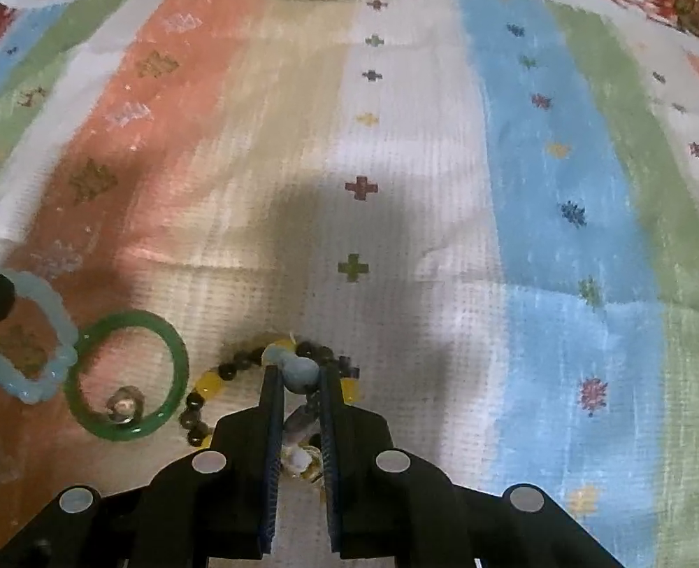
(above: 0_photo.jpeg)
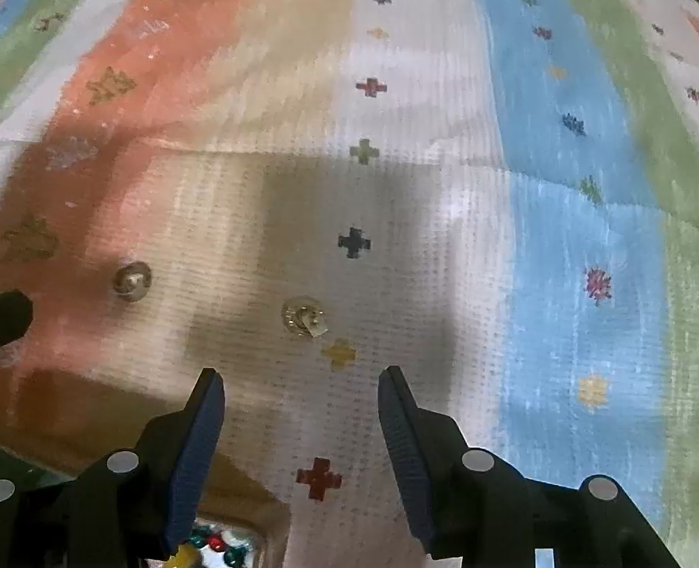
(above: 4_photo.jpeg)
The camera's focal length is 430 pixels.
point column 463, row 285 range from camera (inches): 8
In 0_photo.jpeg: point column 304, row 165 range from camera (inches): 11
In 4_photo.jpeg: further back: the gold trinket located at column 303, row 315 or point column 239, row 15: point column 239, row 15
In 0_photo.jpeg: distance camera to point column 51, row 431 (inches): 7
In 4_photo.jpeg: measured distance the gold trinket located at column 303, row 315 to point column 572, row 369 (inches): 5
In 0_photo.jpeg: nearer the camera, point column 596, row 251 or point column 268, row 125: point column 596, row 251
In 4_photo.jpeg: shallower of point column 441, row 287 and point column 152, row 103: point column 441, row 287
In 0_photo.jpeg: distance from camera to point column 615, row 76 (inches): 13
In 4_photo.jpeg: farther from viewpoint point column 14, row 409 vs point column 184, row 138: point column 184, row 138
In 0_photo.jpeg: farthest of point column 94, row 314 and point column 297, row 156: point column 297, row 156
